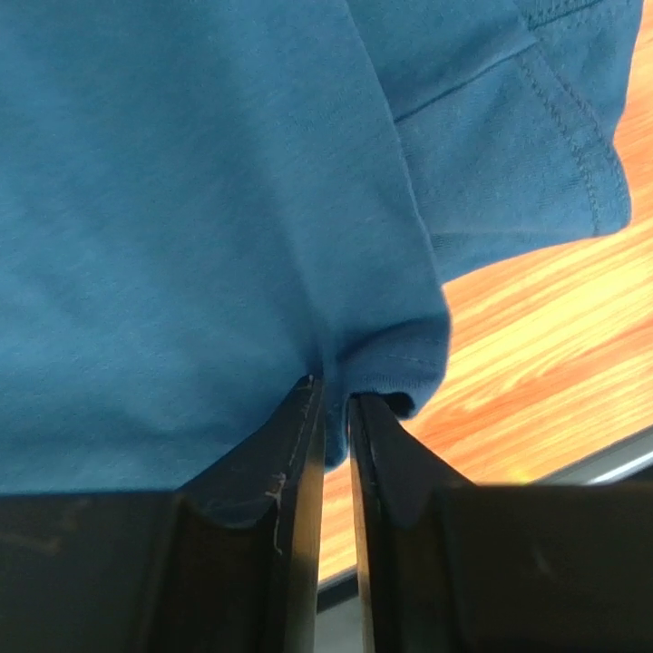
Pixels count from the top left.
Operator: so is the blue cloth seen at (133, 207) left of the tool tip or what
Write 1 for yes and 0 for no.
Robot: 1
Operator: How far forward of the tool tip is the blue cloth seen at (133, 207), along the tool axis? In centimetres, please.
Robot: 1.8 centimetres.
